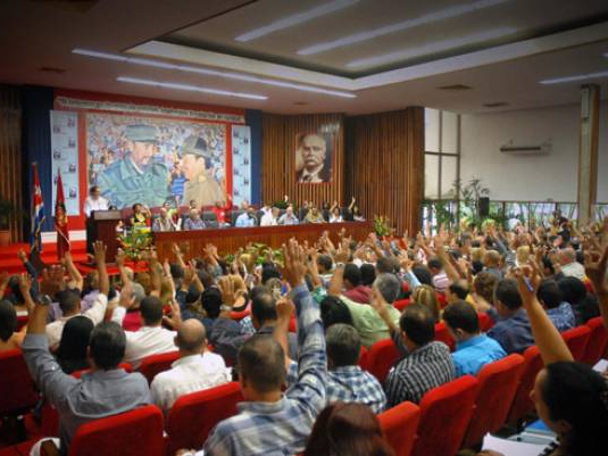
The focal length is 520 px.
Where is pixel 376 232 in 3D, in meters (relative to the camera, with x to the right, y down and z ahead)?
(1.85, 0.12, 13.14)

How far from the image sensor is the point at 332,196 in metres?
15.1

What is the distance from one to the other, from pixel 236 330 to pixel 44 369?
1.45m

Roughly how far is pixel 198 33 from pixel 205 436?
7.42 m

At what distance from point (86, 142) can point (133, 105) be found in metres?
1.40

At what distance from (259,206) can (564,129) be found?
860 centimetres

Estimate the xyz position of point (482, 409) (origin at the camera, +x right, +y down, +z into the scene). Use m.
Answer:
(0.95, 0.97, 2.76)

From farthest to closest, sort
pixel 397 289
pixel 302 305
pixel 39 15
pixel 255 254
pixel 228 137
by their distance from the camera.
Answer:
1. pixel 228 137
2. pixel 255 254
3. pixel 39 15
4. pixel 397 289
5. pixel 302 305

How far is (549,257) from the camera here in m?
5.78

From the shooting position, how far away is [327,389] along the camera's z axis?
2167 mm

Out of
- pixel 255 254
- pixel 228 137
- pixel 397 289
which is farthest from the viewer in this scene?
pixel 228 137

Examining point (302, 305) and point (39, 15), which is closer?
point (302, 305)

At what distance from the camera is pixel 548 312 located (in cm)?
379

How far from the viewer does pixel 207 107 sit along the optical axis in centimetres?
1314

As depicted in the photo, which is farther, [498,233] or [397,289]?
[498,233]

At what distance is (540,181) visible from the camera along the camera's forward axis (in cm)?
1463

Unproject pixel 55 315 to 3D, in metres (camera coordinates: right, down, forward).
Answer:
(-1.95, 0.69, 4.11)

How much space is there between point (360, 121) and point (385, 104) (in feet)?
6.78

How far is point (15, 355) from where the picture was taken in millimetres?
3174

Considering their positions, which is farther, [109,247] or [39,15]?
[109,247]

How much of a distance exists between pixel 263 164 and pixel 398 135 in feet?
12.7

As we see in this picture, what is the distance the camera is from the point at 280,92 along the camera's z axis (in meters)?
11.6

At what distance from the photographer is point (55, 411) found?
2961mm
